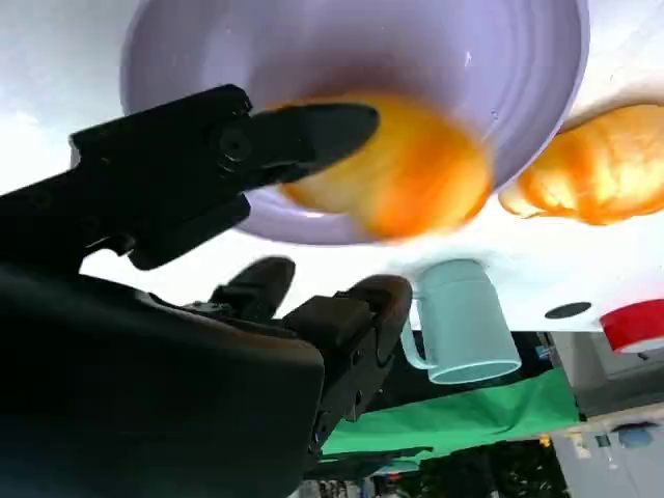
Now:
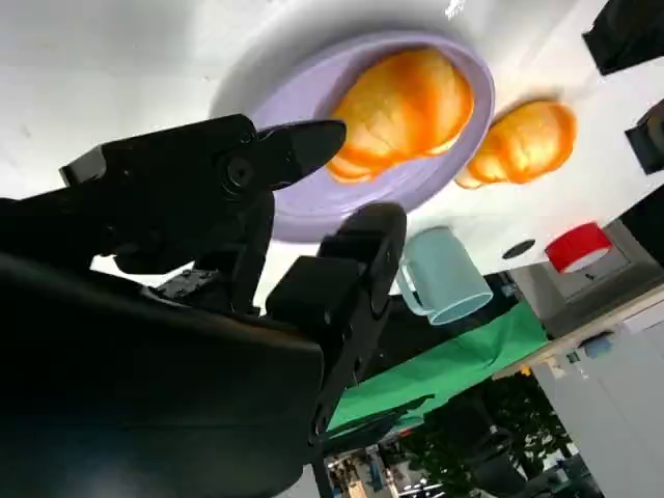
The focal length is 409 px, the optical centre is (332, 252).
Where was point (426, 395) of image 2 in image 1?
[424, 447]
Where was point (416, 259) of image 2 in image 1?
[430, 295]
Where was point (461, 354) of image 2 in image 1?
[471, 411]
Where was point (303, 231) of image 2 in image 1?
[271, 223]
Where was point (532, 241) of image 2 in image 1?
[587, 305]
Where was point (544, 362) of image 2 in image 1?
[568, 437]
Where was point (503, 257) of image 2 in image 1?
[546, 316]
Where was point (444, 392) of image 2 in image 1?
[446, 447]
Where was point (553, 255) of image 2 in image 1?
[609, 328]
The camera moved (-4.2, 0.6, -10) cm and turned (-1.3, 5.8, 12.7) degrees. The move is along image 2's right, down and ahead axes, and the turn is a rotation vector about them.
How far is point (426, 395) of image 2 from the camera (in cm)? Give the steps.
Match in image 1: (424, 447)
Lens distortion: small
Without the rotation = (424, 447) rotated by (1.3, -5.8, -12.7) degrees = (419, 412)
Shift in y = 412 − 395 = 17 px
Pixels from centre = 412 − 252 = 160 px
Depth = (focal length × move down − pixels from centre × move ahead) ÷ shift = (409 × 0.6 − 160 × (-10)) ÷ 17 = (245.4 − (-1600)) ÷ 17 = 1845.4 ÷ 17 = 108.6 cm
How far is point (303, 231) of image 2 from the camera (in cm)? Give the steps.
Match in image 1: (271, 223)
Lens distortion: small
Without the rotation = (271, 223) rotated by (1.3, -5.8, -12.7) degrees = (222, 232)
Shift in x = 222 − 303 = -81 px
Pixels from centre = 222 − 332 = -110 px
Depth = (focal length × move right − pixels from centre × move ahead) ÷ shift = (409 × (-4.2) − (-110) × (-10)) ÷ (-81) = (-1717.8 − 1100) ÷ (-81) = -2817.8 ÷ (-81) = 34.8 cm
